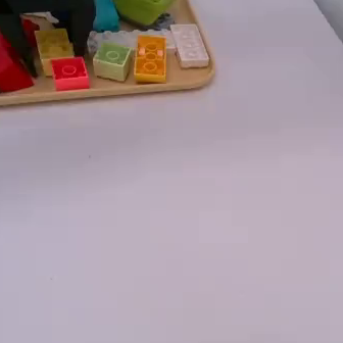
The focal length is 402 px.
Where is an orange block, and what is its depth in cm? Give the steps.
Location: (151, 59)
Endpoints: (135, 59), (166, 59)
Span in the image = 166 - 135 = 31 px
Physical span ≈ 3.3 cm
Depth = focal length · physical span / span in the image = 402 · 3.3 / 31 = 42.8 cm
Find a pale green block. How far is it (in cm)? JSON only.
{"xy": [111, 62], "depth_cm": 40.9}
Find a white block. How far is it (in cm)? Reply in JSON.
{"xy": [190, 45], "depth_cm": 45.6}
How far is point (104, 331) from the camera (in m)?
0.296
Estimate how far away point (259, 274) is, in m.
0.338
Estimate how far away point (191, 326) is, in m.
0.307
